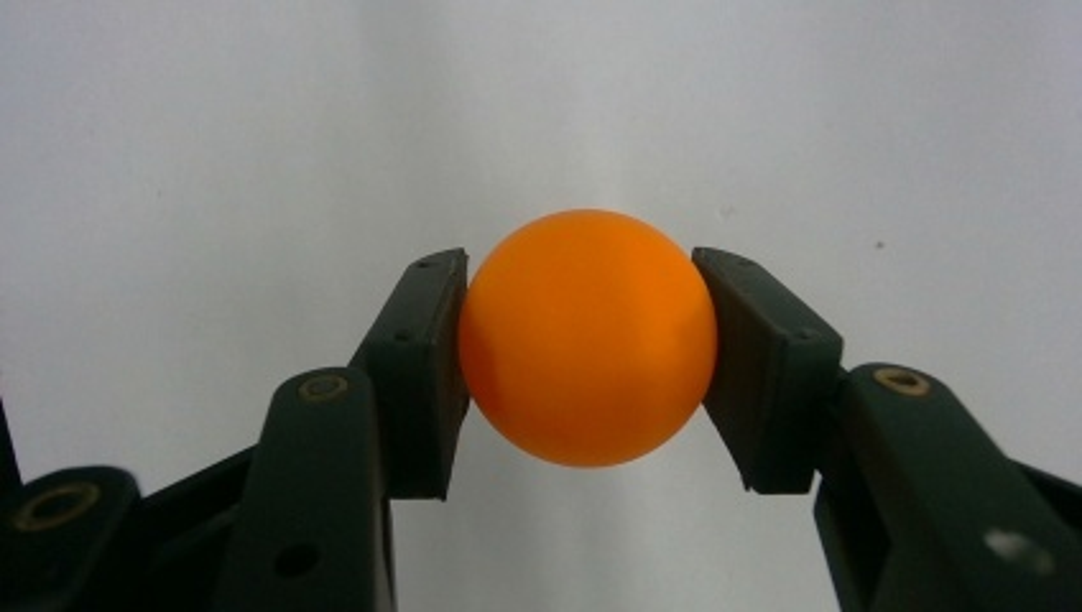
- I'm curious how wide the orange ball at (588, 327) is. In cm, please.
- 4.2 cm
